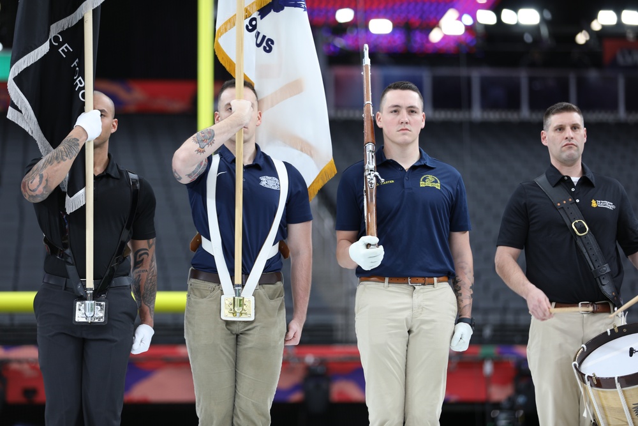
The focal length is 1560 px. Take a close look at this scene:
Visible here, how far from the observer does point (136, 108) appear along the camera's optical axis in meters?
29.1

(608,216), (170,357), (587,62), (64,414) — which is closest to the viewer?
(64,414)

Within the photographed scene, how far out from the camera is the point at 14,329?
53.2 feet

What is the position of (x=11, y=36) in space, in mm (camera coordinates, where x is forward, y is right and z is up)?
(8867, -1749, 1000)

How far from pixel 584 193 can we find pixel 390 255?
1209 millimetres

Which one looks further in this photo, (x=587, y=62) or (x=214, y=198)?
(x=587, y=62)

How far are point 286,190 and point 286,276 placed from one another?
42.9 ft

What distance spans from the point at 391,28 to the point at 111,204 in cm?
2543

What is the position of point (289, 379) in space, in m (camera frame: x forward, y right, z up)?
(14.36, -0.27, -1.53)

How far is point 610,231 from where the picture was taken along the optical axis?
7.39 metres

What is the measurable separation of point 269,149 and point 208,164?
1632mm

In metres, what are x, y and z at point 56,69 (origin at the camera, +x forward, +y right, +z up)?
(6.89, -1.16, 0.63)

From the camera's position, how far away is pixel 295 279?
689cm

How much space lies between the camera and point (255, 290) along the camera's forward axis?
641 cm

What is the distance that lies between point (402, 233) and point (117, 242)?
4.12 feet

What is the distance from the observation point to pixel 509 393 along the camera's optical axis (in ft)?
48.8

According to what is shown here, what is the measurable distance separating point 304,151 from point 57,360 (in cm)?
249

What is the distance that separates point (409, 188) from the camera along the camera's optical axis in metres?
6.94

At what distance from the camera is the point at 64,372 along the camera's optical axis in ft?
20.1

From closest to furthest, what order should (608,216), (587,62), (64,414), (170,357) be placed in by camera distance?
(64,414) < (608,216) < (170,357) < (587,62)

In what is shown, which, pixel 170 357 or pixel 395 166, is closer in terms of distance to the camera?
pixel 395 166

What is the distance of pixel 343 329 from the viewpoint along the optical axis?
1534 cm

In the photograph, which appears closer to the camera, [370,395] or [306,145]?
[370,395]
